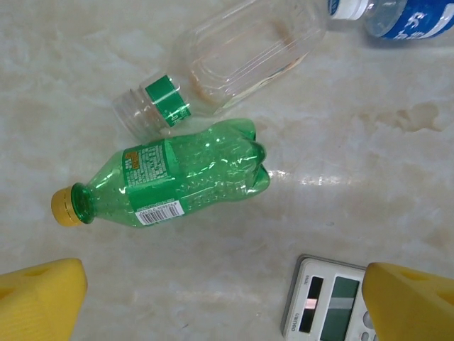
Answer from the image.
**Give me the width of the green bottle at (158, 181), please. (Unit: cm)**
Around 5.4 cm across.

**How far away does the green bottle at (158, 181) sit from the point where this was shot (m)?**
0.186 m, roughly.

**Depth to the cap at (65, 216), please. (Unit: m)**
About 0.202 m.

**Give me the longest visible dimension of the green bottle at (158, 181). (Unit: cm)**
That's around 16.1 cm.

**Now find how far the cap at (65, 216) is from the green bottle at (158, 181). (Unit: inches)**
Approximately 3.1 in.

